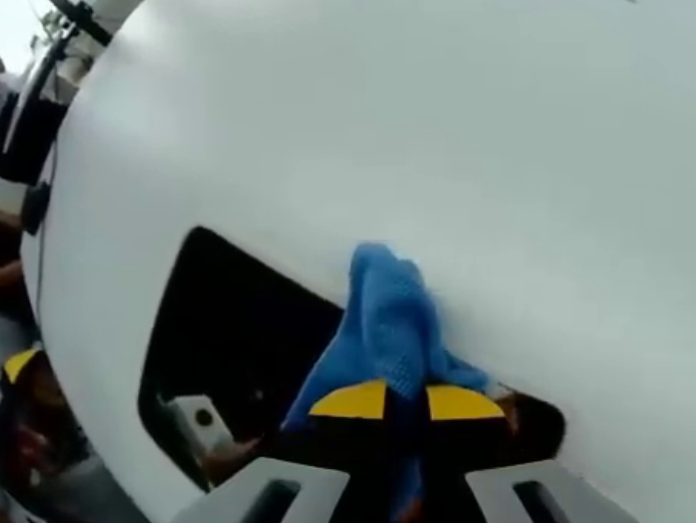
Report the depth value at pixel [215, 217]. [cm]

18.7cm.

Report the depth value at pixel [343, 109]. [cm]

16.9cm.

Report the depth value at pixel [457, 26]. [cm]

15.5cm.

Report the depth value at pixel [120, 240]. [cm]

22.5cm.

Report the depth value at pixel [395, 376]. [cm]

10.6cm.

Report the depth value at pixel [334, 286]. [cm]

15.4cm.

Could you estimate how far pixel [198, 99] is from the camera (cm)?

21.8cm.

